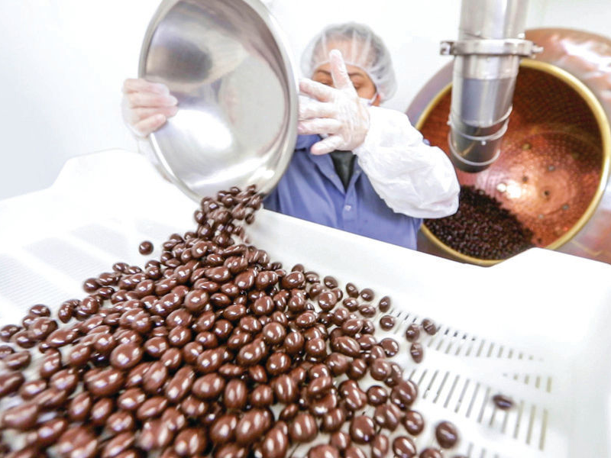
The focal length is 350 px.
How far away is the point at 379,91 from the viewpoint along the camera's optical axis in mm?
1467

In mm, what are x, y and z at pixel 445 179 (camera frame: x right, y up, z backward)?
(406, 145, -1016)

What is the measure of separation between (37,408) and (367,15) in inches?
80.1

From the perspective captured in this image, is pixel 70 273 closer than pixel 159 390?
No

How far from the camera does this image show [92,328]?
58cm

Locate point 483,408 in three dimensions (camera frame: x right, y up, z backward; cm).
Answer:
(25, -26, -50)

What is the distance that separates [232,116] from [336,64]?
333 millimetres

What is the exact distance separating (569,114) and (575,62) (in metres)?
0.33

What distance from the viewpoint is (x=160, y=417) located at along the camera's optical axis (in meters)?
0.46

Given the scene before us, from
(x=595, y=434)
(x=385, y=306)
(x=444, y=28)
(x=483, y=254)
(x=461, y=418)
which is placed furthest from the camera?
(x=444, y=28)

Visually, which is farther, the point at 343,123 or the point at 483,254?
the point at 483,254

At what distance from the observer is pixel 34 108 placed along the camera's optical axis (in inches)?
59.7

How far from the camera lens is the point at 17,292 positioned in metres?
0.74

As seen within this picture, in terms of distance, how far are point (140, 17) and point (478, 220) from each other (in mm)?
1692

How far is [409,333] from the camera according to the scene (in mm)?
602

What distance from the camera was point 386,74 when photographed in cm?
142

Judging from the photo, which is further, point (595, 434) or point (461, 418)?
point (461, 418)

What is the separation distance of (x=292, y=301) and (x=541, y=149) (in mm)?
1466

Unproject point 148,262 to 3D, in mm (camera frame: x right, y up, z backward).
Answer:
(-344, -74, -765)

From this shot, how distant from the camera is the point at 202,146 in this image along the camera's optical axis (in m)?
1.05

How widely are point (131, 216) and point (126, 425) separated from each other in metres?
0.71

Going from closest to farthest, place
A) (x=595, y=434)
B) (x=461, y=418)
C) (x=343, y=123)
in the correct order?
(x=595, y=434) → (x=461, y=418) → (x=343, y=123)

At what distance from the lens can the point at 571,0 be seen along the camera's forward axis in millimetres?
1620
